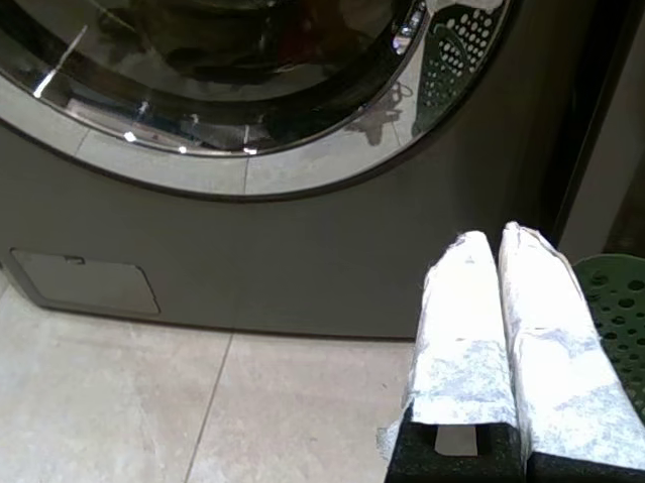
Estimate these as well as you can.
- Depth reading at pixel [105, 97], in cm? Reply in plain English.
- The distance from the camera to pixel [105, 97] comes out to 64.7 centimeters.
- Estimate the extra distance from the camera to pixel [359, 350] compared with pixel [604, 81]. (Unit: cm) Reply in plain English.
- Relative to the camera, pixel [359, 350] is deeper than pixel [604, 81] by 34.5 centimeters.
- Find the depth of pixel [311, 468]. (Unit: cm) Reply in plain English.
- In camera coordinates, pixel [311, 468] has a depth of 81.1 centimeters.
